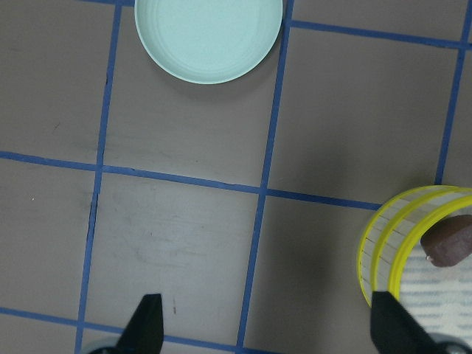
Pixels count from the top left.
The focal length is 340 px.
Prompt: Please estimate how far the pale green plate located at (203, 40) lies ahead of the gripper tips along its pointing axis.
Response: 34.1cm

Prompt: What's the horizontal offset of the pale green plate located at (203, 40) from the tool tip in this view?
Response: left by 6.0cm

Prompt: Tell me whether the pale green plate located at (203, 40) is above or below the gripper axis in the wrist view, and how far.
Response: up by 21.5cm

